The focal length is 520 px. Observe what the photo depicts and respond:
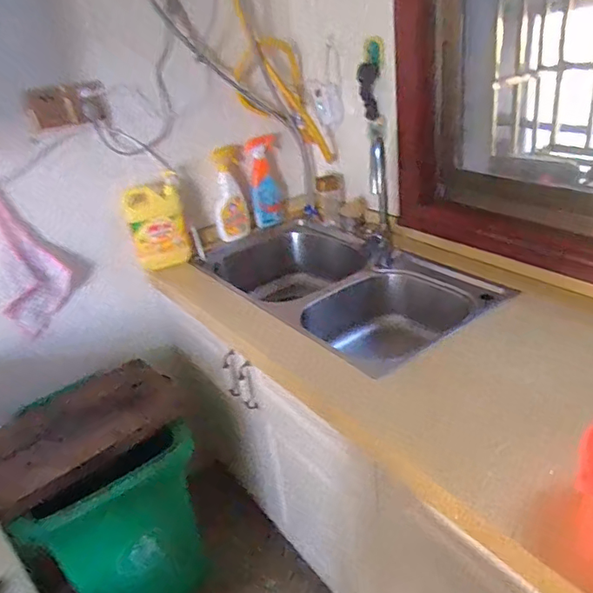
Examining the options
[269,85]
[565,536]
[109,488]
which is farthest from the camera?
[269,85]

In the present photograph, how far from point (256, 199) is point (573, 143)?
1062 millimetres

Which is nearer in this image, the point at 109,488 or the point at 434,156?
the point at 109,488

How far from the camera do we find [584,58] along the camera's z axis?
1568 mm

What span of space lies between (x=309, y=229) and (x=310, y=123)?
318 millimetres

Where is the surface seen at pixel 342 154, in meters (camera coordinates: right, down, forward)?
(0.134, -0.417, 1.512)

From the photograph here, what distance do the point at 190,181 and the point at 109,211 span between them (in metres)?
0.24

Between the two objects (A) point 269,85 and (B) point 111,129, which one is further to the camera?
(A) point 269,85

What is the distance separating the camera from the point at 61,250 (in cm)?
132.4

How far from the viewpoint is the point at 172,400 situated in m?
1.39

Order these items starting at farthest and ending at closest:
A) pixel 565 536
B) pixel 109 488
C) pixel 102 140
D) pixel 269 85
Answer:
pixel 269 85, pixel 102 140, pixel 109 488, pixel 565 536

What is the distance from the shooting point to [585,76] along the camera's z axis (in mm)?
1593

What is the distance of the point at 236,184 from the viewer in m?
1.48

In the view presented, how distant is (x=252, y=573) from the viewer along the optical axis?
56.50 inches

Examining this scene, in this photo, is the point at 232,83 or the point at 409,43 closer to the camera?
the point at 409,43

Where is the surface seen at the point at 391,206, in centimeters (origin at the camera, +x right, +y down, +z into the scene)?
(25.3, -23.9, 137.0)

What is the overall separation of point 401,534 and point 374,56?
108.0cm

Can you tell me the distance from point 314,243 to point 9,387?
3.081 ft

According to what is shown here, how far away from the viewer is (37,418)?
1.24 metres

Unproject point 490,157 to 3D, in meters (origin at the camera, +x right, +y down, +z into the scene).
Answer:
(0.571, -0.407, 1.514)

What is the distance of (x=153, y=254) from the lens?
1.36 m

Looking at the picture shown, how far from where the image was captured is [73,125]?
122.2 centimetres

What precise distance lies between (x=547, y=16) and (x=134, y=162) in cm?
126.9
